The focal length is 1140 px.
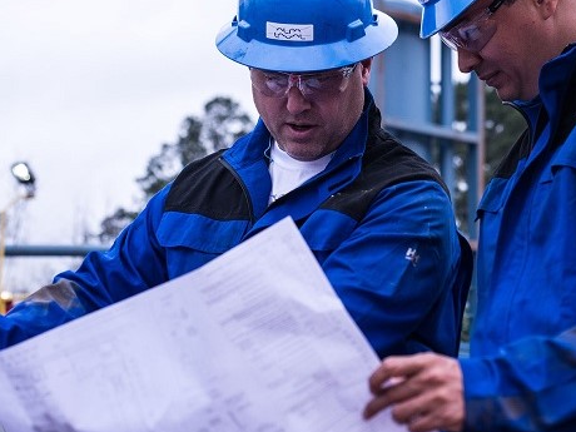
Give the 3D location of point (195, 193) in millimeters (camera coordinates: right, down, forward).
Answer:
(-239, -59, 2986)

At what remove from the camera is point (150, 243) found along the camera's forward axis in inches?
118

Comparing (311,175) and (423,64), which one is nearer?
(311,175)

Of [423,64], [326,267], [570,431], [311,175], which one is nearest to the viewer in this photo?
[570,431]

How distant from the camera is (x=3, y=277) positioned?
24.6 ft

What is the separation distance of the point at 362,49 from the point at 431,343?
77cm

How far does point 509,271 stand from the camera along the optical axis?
2080mm

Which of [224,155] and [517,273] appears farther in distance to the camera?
[224,155]

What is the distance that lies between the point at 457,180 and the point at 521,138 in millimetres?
26706

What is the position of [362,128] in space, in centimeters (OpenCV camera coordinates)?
(19, -22, 293)

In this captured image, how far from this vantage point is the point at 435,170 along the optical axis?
287 cm

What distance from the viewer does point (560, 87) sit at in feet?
7.11

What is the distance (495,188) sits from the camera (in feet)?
8.14

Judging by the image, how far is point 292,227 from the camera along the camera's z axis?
6.04 feet

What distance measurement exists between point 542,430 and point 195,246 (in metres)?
1.35

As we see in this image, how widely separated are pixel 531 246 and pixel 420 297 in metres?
0.48

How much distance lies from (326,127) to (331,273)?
1.79ft

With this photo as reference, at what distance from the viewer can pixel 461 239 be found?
2810mm

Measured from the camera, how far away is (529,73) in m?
2.28

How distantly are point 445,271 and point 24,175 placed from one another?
17.8 feet

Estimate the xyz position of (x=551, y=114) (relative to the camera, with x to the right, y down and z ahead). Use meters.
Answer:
(0.50, -0.19, 2.16)

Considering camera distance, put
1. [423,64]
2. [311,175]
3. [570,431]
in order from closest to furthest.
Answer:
[570,431], [311,175], [423,64]

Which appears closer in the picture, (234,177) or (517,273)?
(517,273)
